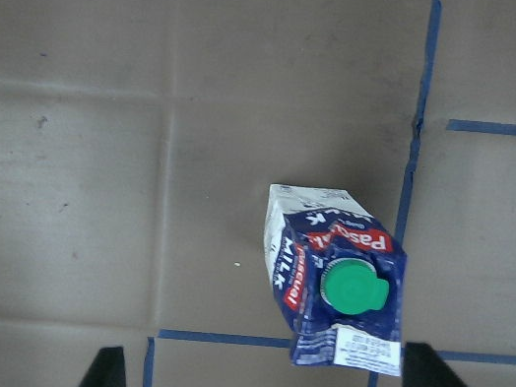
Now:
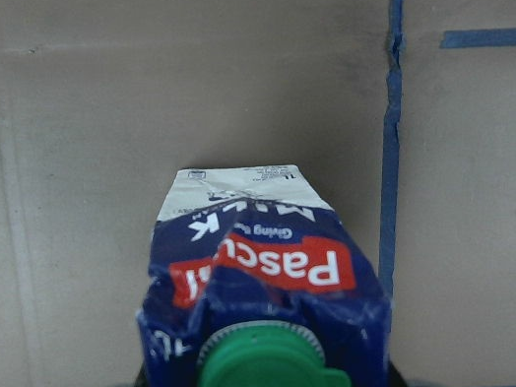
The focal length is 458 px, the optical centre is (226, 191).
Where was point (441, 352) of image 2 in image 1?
[422, 323]
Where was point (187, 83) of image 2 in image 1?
[285, 131]
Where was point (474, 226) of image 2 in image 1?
[453, 243]
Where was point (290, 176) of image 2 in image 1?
[345, 197]
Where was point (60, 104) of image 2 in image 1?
[202, 134]
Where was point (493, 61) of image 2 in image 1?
[478, 141]
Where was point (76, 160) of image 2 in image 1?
[206, 170]
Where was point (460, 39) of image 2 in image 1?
[459, 125]
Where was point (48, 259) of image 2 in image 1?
[177, 231]
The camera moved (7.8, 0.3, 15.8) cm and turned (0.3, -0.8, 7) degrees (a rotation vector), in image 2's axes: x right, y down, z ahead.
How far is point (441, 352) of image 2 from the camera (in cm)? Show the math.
Same point in image 1: (422, 323)
Lens distortion: small
With the camera's turn undone = (422, 323) rotated by (-0.3, 0.8, -7) degrees = (445, 301)
Disparity in y = 301 - 352 = -51 px
Pixels from centre = 301 - 191 = 110 px
Depth = (focal length × move down - pixels from centre × move ahead) / disparity = (458 × 0.3 - 110 × 15.8) / (-51) = (137.4 - 1738) / (-51) = -1600.6 / (-51) = 31.4 cm
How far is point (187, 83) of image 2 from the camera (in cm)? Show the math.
Same point in image 1: (285, 131)
Lens distortion: small
With the camera's turn undone = (285, 131) rotated by (-0.3, 0.8, -7) degrees = (284, 126)
Disparity in x = 284 - 187 = 97 px
Pixels from centre = 284 - 226 = 58 px
Depth = (focal length × move right - pixels from centre × move ahead) / disparity = (458 × 7.8 - 58 × 15.8) / 97 = (3572.4 - 916.4) / 97 = 2656 / 97 = 27.4 cm
